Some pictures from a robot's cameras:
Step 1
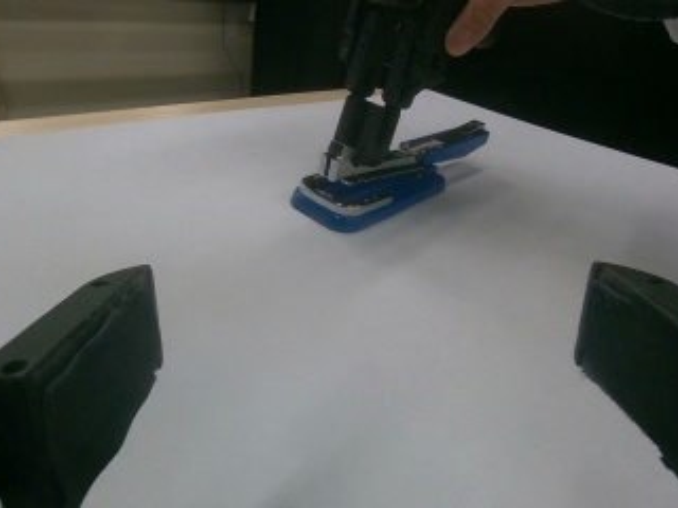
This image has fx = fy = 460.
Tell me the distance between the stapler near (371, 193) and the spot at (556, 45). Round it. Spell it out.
eighty centimetres
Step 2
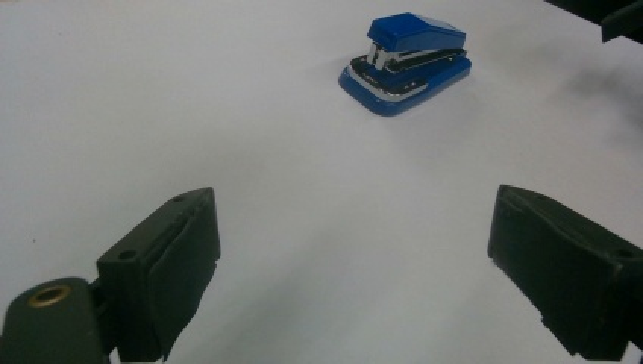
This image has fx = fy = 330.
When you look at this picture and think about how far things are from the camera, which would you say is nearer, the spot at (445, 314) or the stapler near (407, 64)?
the spot at (445, 314)
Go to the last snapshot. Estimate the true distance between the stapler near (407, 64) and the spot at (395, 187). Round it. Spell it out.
eleven centimetres
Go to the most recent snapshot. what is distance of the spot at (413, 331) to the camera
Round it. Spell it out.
fifteen centimetres
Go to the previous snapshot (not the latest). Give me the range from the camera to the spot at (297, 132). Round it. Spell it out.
forty-five centimetres
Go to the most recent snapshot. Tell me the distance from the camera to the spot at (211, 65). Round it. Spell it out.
twenty-five centimetres
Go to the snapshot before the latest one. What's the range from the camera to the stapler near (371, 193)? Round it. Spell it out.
thirty-one centimetres
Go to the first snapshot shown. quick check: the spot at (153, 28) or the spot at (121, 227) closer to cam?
the spot at (121, 227)
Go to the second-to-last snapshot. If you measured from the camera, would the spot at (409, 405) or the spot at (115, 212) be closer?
the spot at (409, 405)
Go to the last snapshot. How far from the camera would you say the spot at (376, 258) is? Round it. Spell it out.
seventeen centimetres
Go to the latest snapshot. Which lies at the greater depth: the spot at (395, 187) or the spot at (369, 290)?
the spot at (395, 187)
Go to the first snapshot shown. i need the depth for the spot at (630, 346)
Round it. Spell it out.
eight centimetres
